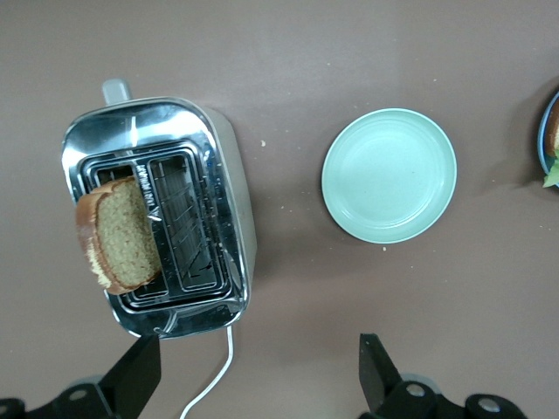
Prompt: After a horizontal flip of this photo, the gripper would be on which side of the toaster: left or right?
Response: left

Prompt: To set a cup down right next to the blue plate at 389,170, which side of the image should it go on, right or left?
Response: right

